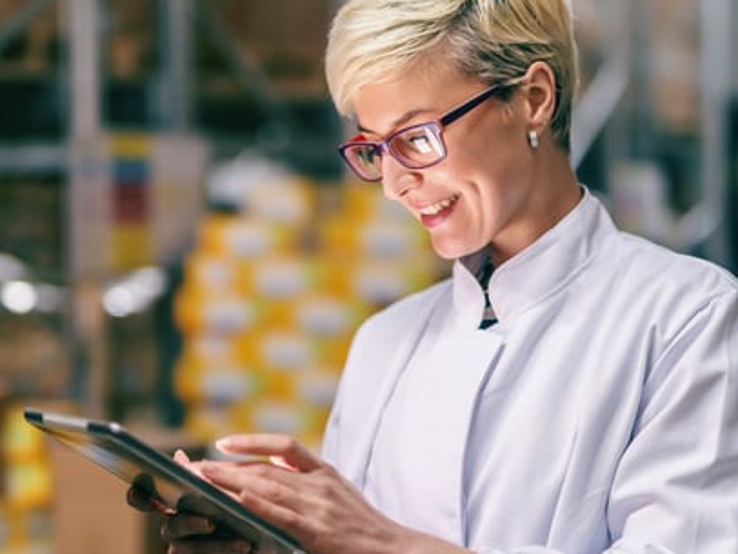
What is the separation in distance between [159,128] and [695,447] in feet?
15.4

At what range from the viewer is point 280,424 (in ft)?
16.3

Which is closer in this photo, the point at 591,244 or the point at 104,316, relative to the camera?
the point at 591,244

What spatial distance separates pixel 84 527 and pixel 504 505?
2219mm

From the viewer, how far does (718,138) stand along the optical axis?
1055cm

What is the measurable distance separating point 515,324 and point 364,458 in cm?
25

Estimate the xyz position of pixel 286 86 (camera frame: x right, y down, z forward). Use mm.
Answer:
(-362, -836, 7027)

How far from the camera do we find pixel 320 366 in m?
4.91

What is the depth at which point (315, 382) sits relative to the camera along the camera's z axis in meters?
4.90

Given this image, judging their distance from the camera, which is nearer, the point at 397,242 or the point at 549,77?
the point at 549,77

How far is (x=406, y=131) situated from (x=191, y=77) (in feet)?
14.9

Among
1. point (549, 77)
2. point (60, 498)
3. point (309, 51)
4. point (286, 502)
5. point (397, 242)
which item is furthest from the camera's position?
point (309, 51)

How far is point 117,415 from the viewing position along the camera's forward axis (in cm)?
580

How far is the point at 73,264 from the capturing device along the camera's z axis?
5.43 m

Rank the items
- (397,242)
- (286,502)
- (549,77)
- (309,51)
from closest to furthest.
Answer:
(286,502)
(549,77)
(397,242)
(309,51)

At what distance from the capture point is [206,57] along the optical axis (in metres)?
6.87

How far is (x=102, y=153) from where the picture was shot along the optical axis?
5332mm

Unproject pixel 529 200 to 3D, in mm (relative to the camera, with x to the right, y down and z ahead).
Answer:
(176, -84, 1749)

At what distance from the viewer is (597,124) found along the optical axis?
27.4ft

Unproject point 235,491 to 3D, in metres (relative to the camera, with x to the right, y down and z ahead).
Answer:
(-0.12, 0.19, 1.45)

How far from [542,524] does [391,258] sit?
129 inches

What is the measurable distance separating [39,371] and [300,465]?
5160mm

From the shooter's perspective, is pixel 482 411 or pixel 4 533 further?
pixel 4 533
